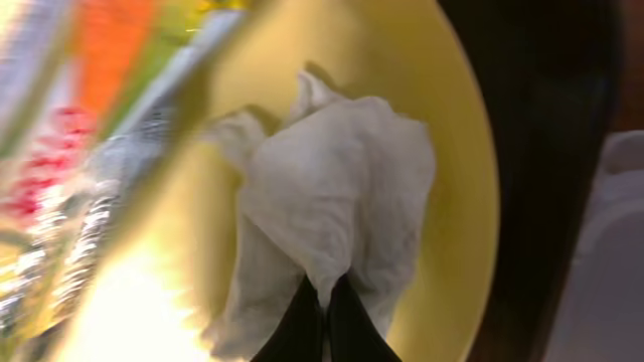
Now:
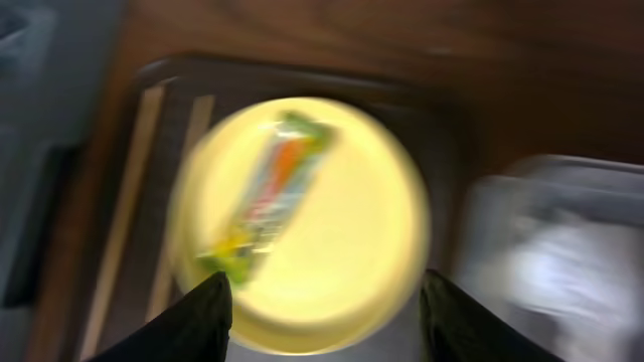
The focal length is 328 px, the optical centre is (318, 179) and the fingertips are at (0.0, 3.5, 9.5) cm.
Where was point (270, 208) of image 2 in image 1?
[68, 187]
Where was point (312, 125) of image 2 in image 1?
out of view
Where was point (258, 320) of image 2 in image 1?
out of view
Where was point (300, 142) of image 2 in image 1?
out of view
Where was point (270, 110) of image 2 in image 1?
out of view
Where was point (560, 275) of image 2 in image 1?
out of view
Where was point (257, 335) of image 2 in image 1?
out of view
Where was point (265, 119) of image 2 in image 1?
out of view
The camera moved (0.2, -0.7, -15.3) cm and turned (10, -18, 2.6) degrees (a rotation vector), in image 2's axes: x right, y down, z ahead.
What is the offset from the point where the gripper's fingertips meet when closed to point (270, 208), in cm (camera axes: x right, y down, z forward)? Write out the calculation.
Same point in image 1: (68, 187)
Lens distortion: small
Corrected for the turn = (68, 187) rotated by (-10, 18, -2.6) degrees = (202, 247)
Shift in x = 202 − 270 = -68 px
Pixels from centre = 202 − 318 = -116 px
Depth = (focal length × move right − pixels from centre × move ahead) ÷ shift = (328 × 0.2 − (-116) × (-15.3)) ÷ (-68) = (65.6 − 1774.8) ÷ (-68) = -1709.2 ÷ (-68) = 25.1 cm
Right of the camera = (x − centre x) × depth ÷ focal length = (270 − 318) × 25.1 ÷ 328 = -3.7 cm
Down from the camera = (y − centre y) × depth ÷ focal length = (208 − 179) × 25.1 ÷ 328 = 2.2 cm
From the fingertips = (right, down, depth) − fingertips = (-3.7, 2.2, 25.1) − (0.0, 3.5, 9.5) = (-3.7, -1.3, 15.6) cm
Between the fingers? no
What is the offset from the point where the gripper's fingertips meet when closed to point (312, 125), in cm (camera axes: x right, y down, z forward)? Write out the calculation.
Same point in image 1: out of view, so can't triangulate
Estimated depth ≈ 24.9 cm
Right of the camera = (x − centre x) × depth ÷ focal length = (312 − 318) × 24.9 ÷ 328 = -0.5 cm
Down from the camera = (y − centre y) × depth ÷ focal length = (125 − 179) × 24.9 ÷ 328 = -4.1 cm
From the fingertips = (right, down, depth) − fingertips = (-0.5, -4.1, 24.9) − (0.0, 3.5, 9.5) = (-0.5, -7.6, 15.4) cm
Between the fingers? no
